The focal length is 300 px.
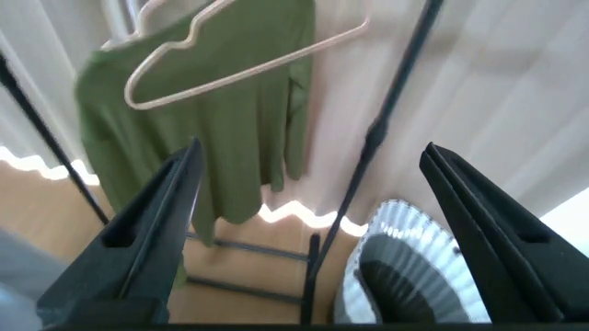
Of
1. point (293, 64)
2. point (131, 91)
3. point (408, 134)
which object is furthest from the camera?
point (408, 134)

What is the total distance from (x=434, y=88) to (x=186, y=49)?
0.636m

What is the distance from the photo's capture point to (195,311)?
1044mm

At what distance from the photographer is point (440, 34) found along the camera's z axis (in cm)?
66.7

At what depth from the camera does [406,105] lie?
0.839 metres

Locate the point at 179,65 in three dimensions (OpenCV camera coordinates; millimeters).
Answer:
(-183, -166, 490)

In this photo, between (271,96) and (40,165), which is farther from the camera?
(40,165)

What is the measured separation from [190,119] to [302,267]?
805 mm

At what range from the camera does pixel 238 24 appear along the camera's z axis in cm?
52.0

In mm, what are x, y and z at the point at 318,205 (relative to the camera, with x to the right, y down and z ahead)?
(120, 169, 1290)

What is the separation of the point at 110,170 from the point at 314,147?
2.053 ft

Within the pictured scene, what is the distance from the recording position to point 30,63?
2.559ft

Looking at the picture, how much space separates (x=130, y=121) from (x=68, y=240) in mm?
887

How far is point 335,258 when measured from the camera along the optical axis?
48.01 inches

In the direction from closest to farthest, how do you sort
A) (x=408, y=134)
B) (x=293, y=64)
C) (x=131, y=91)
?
(x=131, y=91), (x=293, y=64), (x=408, y=134)

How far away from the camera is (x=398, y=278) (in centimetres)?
106.4

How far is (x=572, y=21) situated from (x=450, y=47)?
0.247 metres

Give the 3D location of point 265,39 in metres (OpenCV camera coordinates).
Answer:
(-0.049, -0.243, 0.572)

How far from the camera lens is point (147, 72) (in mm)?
455

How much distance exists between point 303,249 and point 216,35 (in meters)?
0.930

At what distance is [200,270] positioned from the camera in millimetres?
1121

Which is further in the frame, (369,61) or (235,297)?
(235,297)

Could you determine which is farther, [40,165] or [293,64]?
[40,165]
